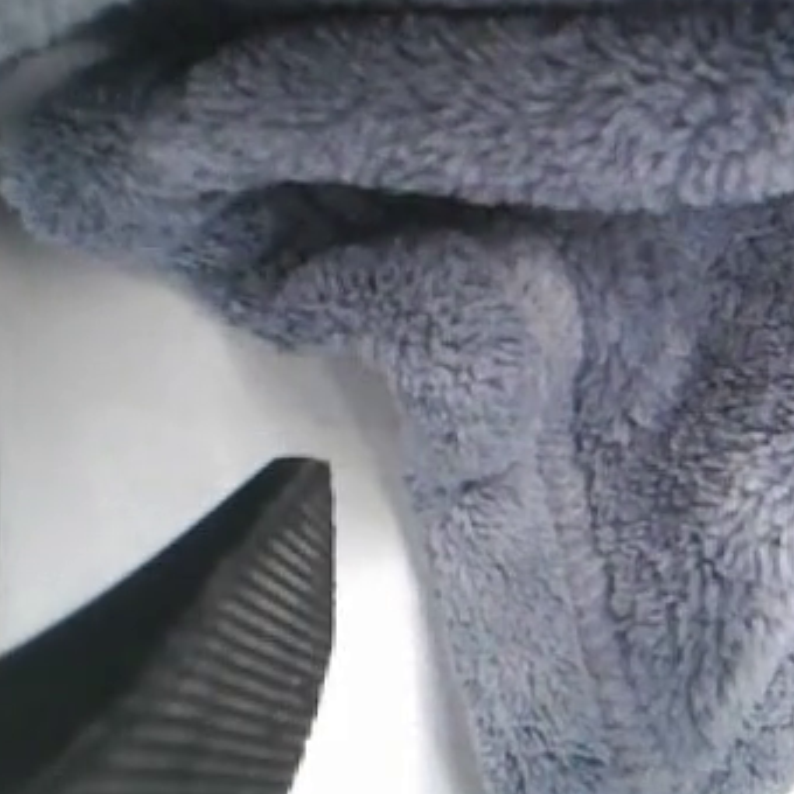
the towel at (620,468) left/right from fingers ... 5 millimeters to the right
